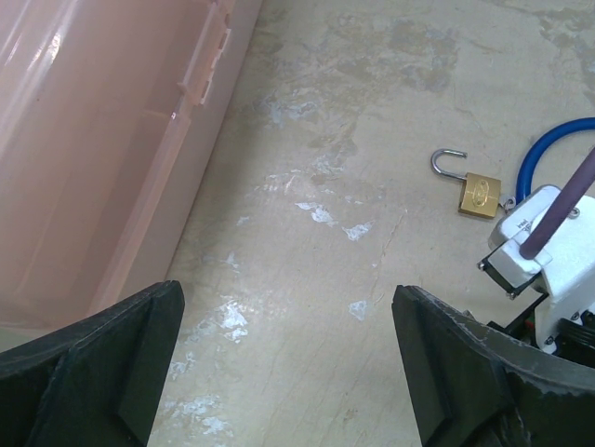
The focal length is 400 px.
Question: Between the point at (41, 296) and the point at (482, 111), which is further from where the shot was taken?
Answer: the point at (482, 111)

Question: What's the depth to the point at (157, 35)?
Answer: 24.7cm

Question: Distance of the point at (458, 51) from the lens?
Answer: 41.0cm

Question: Which is closer to where the photo was taken from, the point at (345, 408) or the point at (343, 158)?
Answer: the point at (345, 408)

